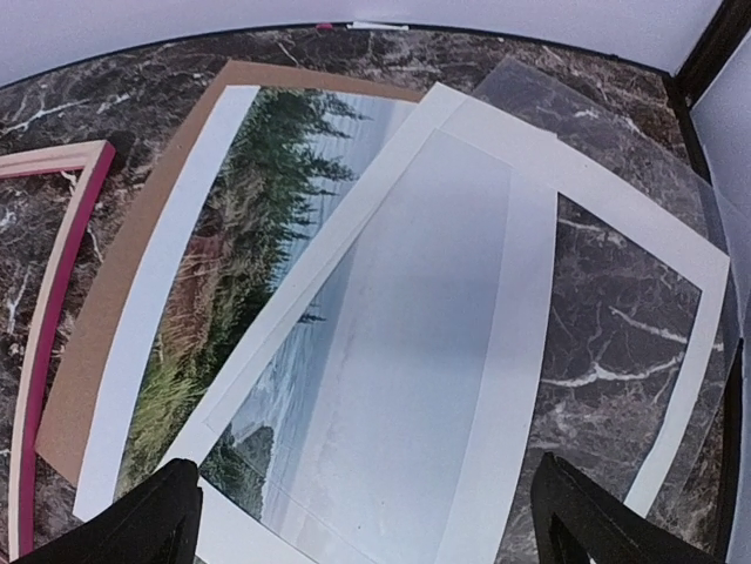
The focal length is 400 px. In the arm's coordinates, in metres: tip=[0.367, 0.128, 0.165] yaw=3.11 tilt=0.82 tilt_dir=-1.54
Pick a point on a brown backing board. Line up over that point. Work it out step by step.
Brown backing board: pixel (107, 283)
Spot straight below the gripper: (382, 454)
Offset right in the picture: about -0.221 m
Offset up in the picture: about 0.116 m
Picture right, in the arm's axes = (cos(yaw), sin(yaw)) = (cos(3.11), sin(3.11)) = (-1.000, 0.032)
Picture up, in the arm's axes = (-sin(yaw), cos(yaw)) = (-0.032, -1.000)
Move = offset right * picture right + offset up * picture up = -0.221 * (-1.000, 0.032) + 0.116 * (-0.032, -1.000) = (0.217, -0.123) m
Target = tip + move = (0.367, 0.128) + (0.217, -0.123) = (0.584, 0.005) m
Length of the move = sqrt(0.217^2 + (-0.123)^2) = 0.249 m
Lined up before the move (within 0.02 m)? 0.249 >= 0.02, so no
